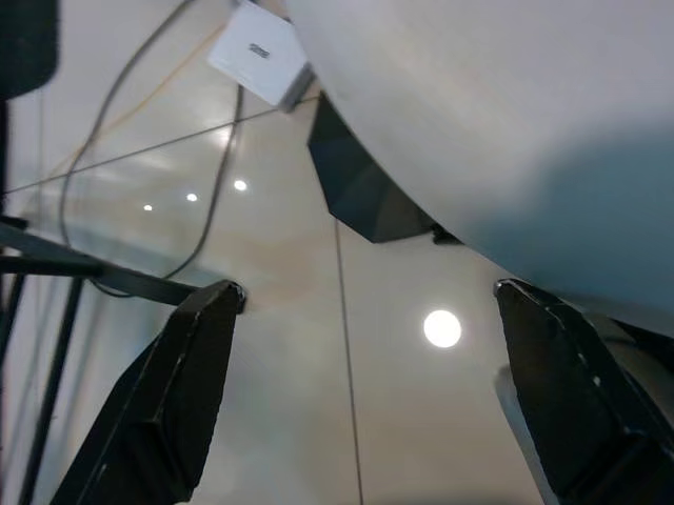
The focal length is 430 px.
- viewer distance to the surface at <300, 162>: 59.1 centimeters.
- viewer distance to the surface at <97, 422>: 6.7 centimeters.
- viewer distance to the surface at <70, 148>: 77.6 centimeters.
- viewer distance to the surface at <357, 251>: 54.8 centimeters.
- viewer distance to the surface at <117, 134>: 73.7 centimeters.
- viewer distance to the surface at <97, 115>: 76.1 centimeters.
- the surface at <339, 213> depth: 54.1 centimeters.
- the surface at <357, 251> distance from the surface at <339, 213>: 5.4 centimeters.
